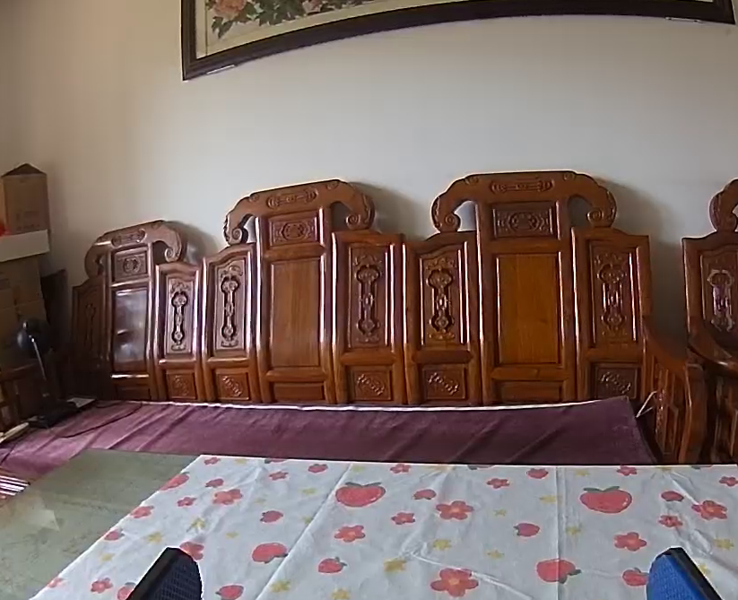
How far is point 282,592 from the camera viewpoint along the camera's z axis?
60.0 centimetres

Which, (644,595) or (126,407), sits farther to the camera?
(126,407)

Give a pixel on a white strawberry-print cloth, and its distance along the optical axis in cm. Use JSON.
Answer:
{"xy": [517, 560], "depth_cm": 61.0}

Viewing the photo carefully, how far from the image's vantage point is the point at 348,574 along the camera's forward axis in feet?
2.056

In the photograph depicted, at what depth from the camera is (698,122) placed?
1346mm

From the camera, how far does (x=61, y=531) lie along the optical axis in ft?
2.560

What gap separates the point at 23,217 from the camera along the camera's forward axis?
6.608 feet

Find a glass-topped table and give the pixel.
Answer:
[6,543]

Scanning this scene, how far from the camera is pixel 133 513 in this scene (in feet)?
2.738

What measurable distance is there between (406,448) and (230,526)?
0.567 meters

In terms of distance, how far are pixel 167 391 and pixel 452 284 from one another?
3.499ft

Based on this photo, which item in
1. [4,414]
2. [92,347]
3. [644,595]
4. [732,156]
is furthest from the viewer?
[92,347]

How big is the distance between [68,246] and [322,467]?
1.774 m

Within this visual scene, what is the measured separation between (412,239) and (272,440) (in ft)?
2.301

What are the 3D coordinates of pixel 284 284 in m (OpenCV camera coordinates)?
(-0.266, -0.052, 1.745)

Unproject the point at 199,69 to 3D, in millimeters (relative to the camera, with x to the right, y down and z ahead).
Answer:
(-611, -843, 1804)

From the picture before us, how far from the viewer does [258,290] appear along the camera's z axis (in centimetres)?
177.2

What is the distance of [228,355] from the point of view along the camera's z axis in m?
1.793

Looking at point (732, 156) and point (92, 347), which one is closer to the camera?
point (732, 156)
